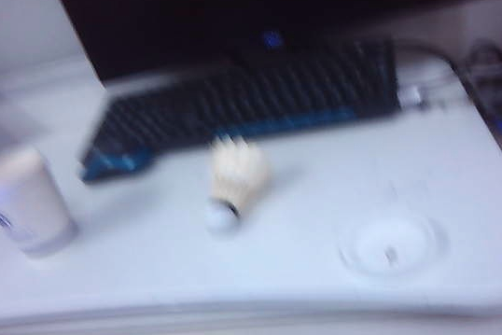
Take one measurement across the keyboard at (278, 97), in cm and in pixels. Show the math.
Physical size ≈ 42.5 cm
Opposite edges: (93, 140), (394, 71)
Size in pixels = sqrt((394 - 93)^2 + (140 - 71)^2) = 309 px
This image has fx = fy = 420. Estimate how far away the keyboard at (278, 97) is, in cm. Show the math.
Distance = focal length * physical size / size in pixels = 420 * 42.5 / 309 = 57.8 cm
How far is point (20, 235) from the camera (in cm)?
40.1
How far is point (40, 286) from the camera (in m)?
0.392
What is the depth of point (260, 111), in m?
0.542
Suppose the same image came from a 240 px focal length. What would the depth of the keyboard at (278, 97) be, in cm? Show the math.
Distance = focal length * physical size / size in pixels = 240 * 42.5 / 309 = 33.0 cm
